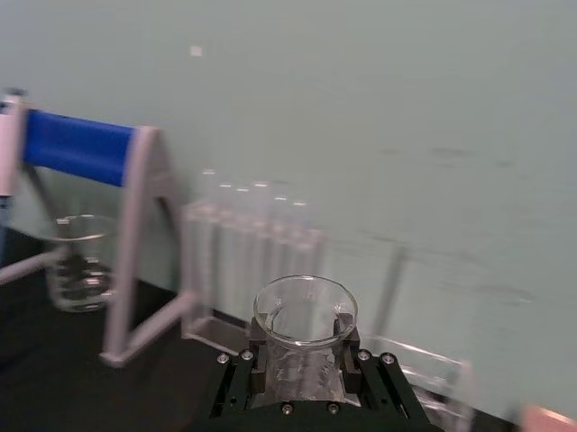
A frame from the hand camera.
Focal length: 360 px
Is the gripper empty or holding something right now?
It's holding a clear glass beaker between its jaws.
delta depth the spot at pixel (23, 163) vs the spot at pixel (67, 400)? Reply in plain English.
How much farther the spot at pixel (23, 163) is than the spot at pixel (67, 400) from the camera: 3.7 inches.
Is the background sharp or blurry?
blurry
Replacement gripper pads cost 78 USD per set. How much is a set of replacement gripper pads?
78 USD
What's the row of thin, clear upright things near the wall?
test tubes in a rack
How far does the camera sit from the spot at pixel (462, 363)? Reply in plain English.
In camera coordinates, the spot at pixel (462, 363) has a depth of 15.3 inches.
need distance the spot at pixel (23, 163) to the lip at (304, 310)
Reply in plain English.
The direct distance between the spot at pixel (23, 163) and the lip at (304, 310) works out to 18.6 inches.
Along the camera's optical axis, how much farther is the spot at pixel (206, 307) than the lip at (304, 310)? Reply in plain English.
The additional distance from the camera to the spot at pixel (206, 307), beyond the lip at (304, 310), is 12.8 inches.
